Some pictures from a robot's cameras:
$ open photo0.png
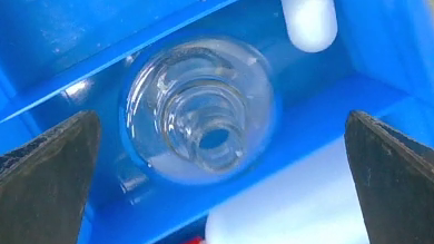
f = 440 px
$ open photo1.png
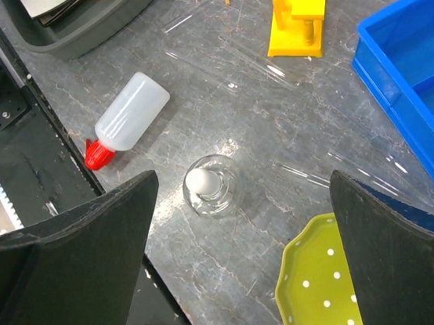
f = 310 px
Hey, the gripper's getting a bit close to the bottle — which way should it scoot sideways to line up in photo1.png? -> Left.
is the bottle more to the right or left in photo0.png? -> Right.
